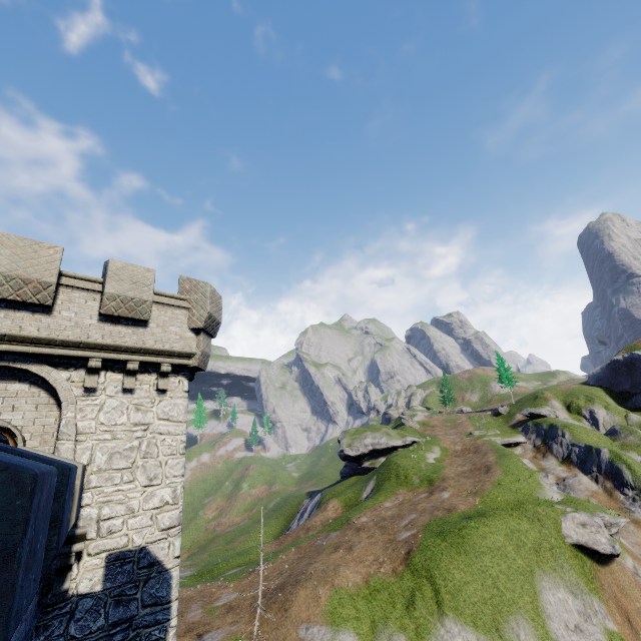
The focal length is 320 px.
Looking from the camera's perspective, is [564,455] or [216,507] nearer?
[564,455]

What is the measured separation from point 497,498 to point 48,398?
113ft

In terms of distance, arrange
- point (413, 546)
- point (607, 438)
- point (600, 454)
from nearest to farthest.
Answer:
point (413, 546), point (600, 454), point (607, 438)

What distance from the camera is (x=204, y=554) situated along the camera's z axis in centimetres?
5394

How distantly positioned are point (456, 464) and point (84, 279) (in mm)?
43046

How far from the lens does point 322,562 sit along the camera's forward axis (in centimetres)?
2556

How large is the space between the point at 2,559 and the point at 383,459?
54135 mm

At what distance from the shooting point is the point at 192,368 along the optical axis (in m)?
11.5

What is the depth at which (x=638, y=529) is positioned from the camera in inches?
1049

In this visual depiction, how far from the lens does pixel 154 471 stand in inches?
392

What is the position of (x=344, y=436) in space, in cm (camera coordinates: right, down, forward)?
(418, 2055, 5694)

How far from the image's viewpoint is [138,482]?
31.5 feet

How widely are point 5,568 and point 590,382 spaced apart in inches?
3045

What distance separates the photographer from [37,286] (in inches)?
345

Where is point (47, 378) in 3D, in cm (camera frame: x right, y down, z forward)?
(-760, 160, 893)

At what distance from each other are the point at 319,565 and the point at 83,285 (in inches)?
1037

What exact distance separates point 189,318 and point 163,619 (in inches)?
350

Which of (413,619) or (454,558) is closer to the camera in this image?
(413,619)

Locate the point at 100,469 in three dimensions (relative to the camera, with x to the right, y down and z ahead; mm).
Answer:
(-6254, 4231, 9117)

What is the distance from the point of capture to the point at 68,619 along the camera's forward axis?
25.6 feet

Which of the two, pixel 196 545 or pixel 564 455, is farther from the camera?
pixel 196 545

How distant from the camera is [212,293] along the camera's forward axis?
12.4 meters

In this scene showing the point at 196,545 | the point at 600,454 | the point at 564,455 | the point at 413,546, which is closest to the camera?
the point at 413,546
